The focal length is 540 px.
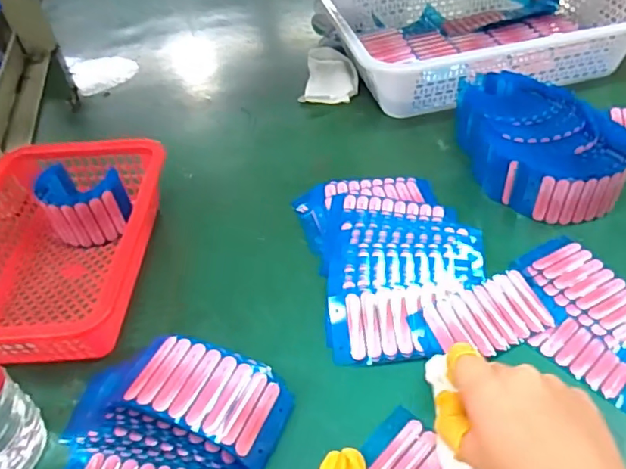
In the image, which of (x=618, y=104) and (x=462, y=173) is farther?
(x=618, y=104)

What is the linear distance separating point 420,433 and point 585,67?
49.8 cm

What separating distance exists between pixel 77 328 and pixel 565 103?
47.8 centimetres

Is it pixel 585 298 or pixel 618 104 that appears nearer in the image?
pixel 585 298

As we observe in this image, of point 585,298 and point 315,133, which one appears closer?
point 585,298

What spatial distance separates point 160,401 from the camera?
339 millimetres

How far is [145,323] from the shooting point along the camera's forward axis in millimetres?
439

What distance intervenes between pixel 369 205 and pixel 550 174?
160 millimetres

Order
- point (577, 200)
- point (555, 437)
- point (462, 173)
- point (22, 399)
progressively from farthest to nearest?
point (462, 173) > point (577, 200) > point (22, 399) > point (555, 437)

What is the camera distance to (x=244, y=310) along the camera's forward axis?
441mm

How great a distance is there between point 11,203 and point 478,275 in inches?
16.73

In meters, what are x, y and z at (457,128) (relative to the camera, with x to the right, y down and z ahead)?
(0.162, -0.118, 0.591)

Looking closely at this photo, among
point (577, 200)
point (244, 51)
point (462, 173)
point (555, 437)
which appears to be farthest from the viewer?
point (244, 51)

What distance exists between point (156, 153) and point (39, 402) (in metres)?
0.23

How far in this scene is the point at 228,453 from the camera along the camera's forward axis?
33.7cm

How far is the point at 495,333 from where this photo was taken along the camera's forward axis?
39.4 centimetres

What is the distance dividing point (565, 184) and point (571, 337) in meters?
0.14

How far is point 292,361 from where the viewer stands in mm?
402

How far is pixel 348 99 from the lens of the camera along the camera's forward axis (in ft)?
2.16

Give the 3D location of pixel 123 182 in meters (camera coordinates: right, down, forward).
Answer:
(-0.188, -0.051, 0.540)

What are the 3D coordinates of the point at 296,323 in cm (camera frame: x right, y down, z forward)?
(-1.3, 7.1, 42.8)

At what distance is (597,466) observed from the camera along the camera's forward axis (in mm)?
259

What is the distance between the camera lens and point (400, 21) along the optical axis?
772mm
